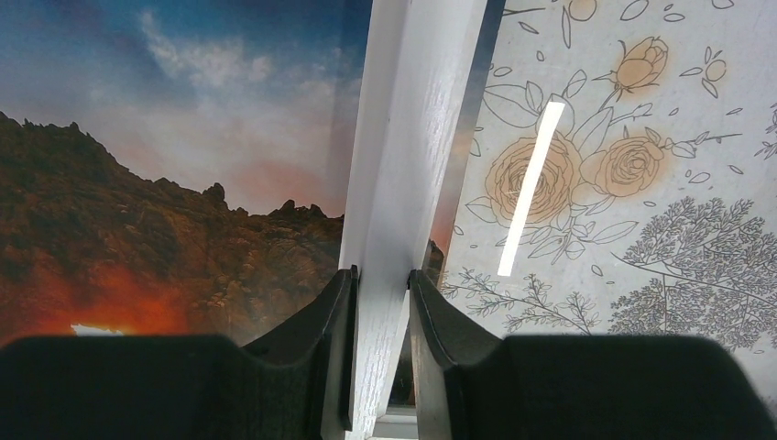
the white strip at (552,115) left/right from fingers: right by 0.064 m
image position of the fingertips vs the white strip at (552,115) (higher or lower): lower
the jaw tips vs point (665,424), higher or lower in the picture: higher
